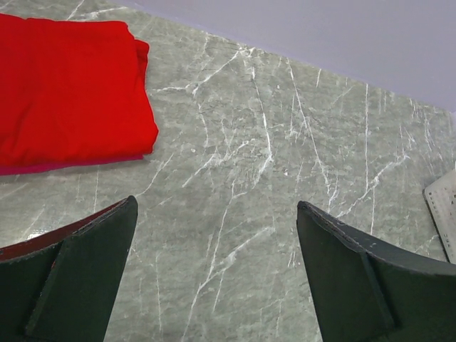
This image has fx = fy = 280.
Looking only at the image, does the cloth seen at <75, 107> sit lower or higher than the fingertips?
higher
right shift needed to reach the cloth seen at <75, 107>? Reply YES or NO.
NO
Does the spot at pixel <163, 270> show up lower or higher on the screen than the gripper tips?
lower
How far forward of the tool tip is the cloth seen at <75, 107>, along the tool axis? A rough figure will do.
0.21 m
